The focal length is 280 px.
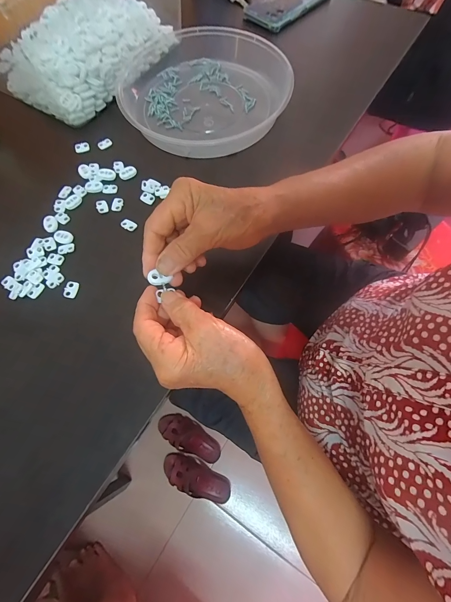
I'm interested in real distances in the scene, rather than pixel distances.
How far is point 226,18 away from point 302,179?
51.9 cm

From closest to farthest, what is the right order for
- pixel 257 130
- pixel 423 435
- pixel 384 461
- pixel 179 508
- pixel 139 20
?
pixel 423 435, pixel 384 461, pixel 257 130, pixel 139 20, pixel 179 508

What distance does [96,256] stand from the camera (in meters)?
0.325

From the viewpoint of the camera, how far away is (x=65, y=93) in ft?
1.221

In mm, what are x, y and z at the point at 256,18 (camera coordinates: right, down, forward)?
(53, -480, 473)

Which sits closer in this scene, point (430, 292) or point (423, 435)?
point (423, 435)

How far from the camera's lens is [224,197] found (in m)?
0.224

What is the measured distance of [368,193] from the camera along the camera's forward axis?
267 millimetres

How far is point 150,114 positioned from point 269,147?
0.593 feet

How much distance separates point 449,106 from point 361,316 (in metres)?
0.821

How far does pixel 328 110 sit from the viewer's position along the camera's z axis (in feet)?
1.356

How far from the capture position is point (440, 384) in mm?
202

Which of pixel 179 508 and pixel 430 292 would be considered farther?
pixel 179 508

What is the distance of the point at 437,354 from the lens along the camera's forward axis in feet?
0.692

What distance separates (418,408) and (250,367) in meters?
0.132

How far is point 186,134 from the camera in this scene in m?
0.390

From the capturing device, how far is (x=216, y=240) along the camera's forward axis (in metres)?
0.227

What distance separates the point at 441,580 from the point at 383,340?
16.9 centimetres

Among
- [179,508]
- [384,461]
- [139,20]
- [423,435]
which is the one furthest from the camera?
[179,508]

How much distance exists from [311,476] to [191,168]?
37.7cm

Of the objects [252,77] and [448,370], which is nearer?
[448,370]

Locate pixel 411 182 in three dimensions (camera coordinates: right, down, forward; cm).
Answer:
(17.9, -11.4, 26.7)

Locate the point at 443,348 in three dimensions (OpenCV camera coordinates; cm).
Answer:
(16.3, 3.6, 20.8)
